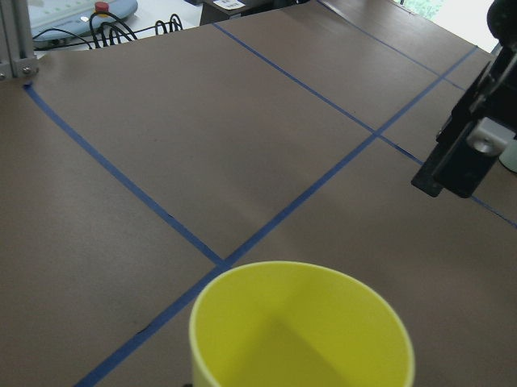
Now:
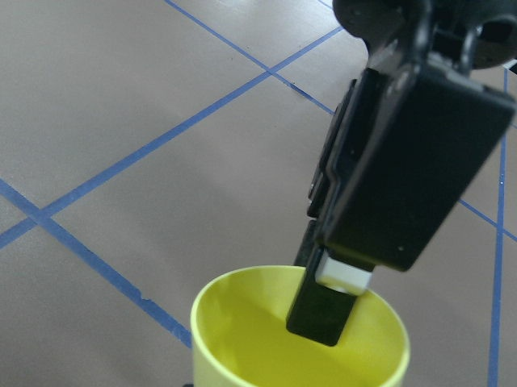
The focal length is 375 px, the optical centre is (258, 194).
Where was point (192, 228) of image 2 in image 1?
hidden
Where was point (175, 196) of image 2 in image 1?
[316, 250]
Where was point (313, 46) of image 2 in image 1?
[409, 106]
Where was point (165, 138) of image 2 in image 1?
[301, 199]
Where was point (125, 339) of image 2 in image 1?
hidden
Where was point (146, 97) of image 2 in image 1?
[282, 163]
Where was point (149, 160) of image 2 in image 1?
[293, 218]
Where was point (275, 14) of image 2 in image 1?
[372, 78]
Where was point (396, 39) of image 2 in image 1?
moved
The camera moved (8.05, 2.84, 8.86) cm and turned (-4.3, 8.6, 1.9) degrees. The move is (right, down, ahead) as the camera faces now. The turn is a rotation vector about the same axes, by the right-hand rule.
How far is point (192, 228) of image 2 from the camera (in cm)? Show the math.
In image 1: hidden, so can't triangulate
Depth ≈ 33.7 cm
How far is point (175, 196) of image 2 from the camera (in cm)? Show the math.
In image 1: (316, 250)
Lens distortion: small
With the camera's turn undone = (316, 250) rotated by (4.3, -8.6, -1.9) degrees = (260, 220)
Parallax in x = 260 - 175 = 85 px
Pixels from centre = 260 - 258 = 2 px
Depth = (focal length · move right - pixels from centre · move ahead) / parallax = (375 · 8.05 - 2 · 8.86) / 85 = (3018.75 - 17.72) / 85 = 3001.03 / 85 = 35.3 cm
